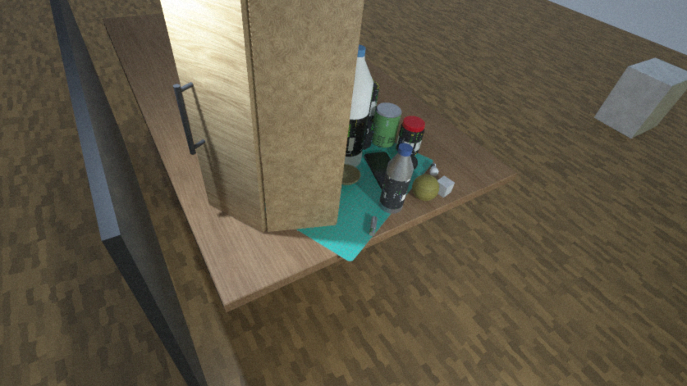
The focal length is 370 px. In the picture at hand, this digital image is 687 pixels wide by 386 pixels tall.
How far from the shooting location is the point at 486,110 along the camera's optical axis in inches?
98.49

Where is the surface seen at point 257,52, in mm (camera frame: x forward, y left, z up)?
(529, 124, 203)

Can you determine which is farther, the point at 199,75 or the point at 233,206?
the point at 233,206

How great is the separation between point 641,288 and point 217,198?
1755mm

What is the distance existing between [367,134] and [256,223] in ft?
1.340

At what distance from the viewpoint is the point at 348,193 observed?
922mm

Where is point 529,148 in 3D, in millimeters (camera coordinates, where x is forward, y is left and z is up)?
(2218, -1130, 268)

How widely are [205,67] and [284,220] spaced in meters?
0.347

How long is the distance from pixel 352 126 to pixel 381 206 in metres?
0.206

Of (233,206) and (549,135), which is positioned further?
(549,135)

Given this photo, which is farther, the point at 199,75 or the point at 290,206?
the point at 290,206

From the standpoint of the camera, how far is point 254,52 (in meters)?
0.529

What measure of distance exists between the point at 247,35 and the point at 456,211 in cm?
146.5

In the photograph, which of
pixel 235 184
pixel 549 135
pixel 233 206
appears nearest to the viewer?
pixel 235 184

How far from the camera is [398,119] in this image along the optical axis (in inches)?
39.80

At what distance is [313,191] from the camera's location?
75.1 centimetres

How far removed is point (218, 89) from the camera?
599mm

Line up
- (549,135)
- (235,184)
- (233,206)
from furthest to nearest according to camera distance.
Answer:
(549,135) > (233,206) > (235,184)

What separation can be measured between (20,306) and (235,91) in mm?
1267

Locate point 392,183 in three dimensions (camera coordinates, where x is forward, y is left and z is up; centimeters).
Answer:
(82.0, -11.0, 2.2)

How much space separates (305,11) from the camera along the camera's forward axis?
0.504 metres

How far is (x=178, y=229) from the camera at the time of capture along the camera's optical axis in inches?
60.85

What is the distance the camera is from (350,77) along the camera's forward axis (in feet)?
1.928
